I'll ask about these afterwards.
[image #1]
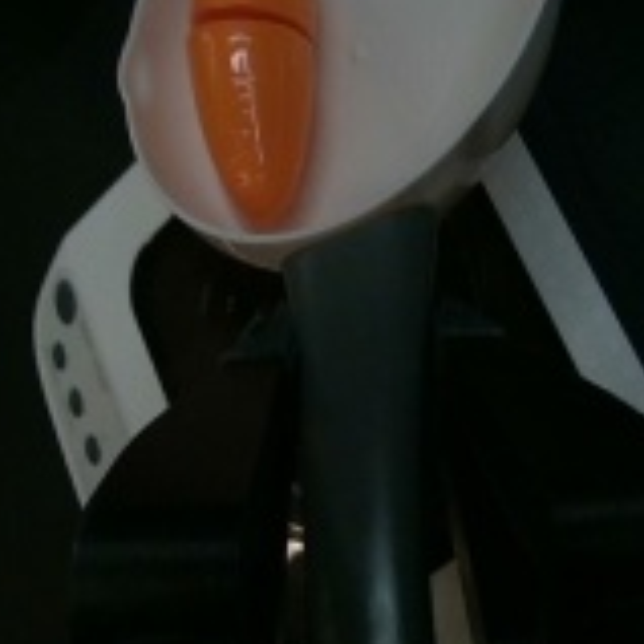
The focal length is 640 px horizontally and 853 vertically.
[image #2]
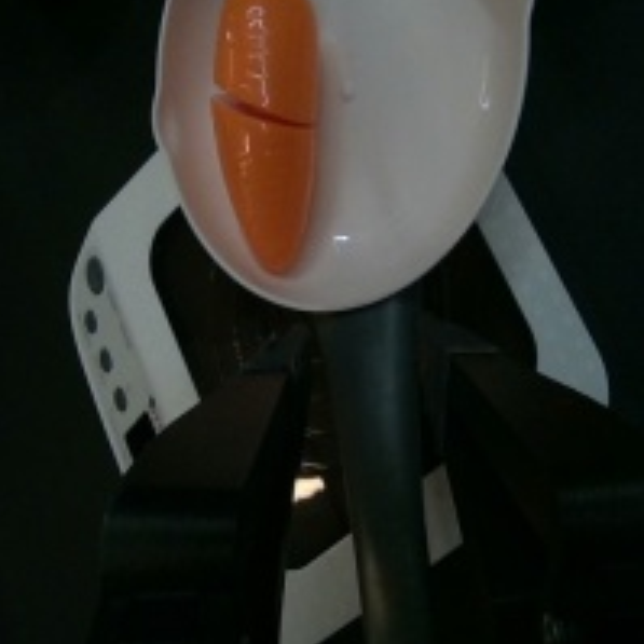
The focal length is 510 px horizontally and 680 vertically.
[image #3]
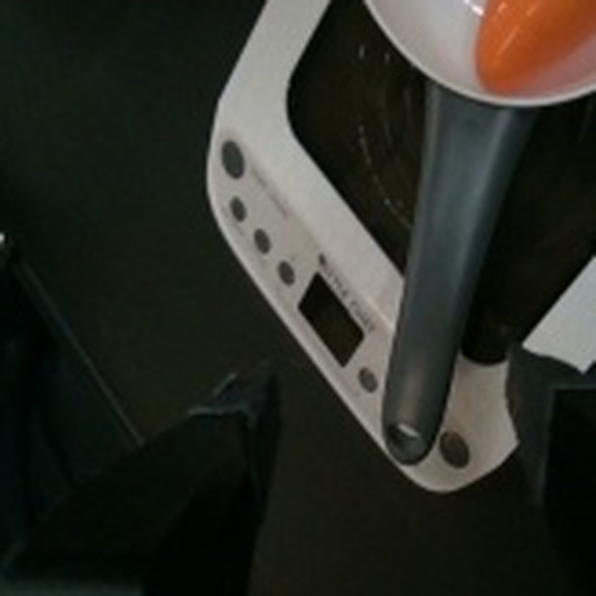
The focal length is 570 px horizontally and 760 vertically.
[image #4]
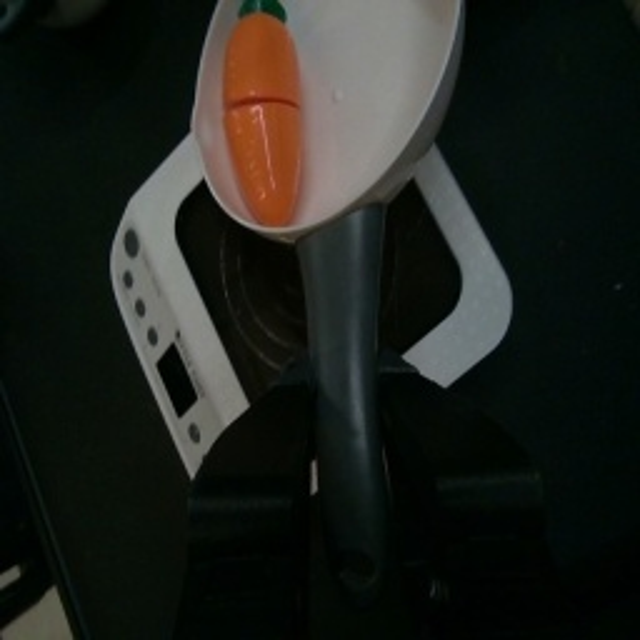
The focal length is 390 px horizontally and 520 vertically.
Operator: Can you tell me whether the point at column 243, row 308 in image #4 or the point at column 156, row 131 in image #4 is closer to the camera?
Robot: the point at column 243, row 308 in image #4
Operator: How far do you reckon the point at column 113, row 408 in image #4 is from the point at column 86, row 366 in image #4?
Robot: approx. 3.1 cm
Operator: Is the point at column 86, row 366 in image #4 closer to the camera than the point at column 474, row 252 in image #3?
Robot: no
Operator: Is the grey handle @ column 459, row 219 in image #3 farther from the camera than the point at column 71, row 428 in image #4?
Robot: no
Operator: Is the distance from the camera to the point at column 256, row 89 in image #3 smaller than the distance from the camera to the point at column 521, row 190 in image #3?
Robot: no
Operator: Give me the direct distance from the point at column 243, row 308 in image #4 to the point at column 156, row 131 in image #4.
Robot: approx. 11.1 cm
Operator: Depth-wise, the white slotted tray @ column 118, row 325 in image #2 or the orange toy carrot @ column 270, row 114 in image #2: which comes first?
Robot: the orange toy carrot
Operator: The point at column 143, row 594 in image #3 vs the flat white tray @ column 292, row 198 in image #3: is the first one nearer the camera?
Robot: yes
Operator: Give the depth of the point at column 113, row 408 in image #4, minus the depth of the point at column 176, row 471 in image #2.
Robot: 16.6 cm
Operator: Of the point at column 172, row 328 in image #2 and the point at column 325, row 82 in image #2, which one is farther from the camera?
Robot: the point at column 172, row 328 in image #2
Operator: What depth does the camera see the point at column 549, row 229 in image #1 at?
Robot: approx. 18.1 cm
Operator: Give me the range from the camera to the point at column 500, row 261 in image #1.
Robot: approx. 18.7 cm
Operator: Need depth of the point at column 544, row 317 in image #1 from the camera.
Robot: approx. 18.2 cm
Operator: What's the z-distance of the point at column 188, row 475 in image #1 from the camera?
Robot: approx. 8.2 cm
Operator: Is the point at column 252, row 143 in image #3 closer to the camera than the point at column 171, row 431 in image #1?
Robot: no
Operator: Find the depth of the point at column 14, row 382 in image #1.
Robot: approx. 26.8 cm
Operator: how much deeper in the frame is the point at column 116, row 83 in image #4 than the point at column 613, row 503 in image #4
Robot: approx. 8.6 cm
